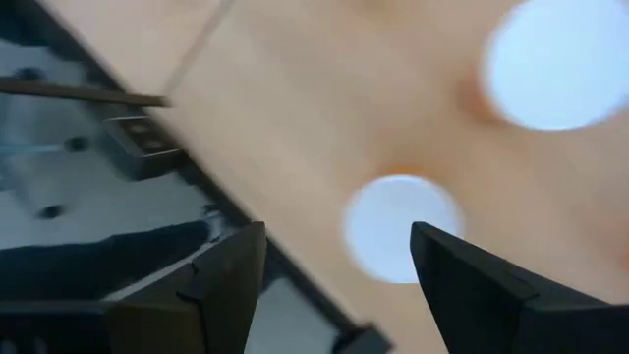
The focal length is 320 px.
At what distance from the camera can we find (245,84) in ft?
0.674

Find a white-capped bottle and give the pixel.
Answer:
(401, 226)

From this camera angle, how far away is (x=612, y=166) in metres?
0.156

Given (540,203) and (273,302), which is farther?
(273,302)

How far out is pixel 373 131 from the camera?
18.7 centimetres

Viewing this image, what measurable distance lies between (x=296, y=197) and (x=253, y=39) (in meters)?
0.103

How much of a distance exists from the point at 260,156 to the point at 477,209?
0.441 ft

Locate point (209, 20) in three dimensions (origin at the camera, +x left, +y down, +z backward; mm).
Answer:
(80, -125, -249)

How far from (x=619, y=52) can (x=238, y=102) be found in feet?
0.595

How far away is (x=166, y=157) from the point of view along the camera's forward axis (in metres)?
0.253

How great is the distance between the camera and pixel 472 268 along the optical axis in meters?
0.072

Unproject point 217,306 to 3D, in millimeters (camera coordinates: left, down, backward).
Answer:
(19, 26, -65)

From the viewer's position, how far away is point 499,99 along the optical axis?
10.8 cm

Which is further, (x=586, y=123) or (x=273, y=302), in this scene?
(x=273, y=302)

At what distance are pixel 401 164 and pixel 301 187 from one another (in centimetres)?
6.4

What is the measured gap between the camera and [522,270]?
69mm

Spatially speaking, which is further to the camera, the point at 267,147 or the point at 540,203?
the point at 267,147

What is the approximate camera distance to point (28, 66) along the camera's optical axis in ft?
1.024
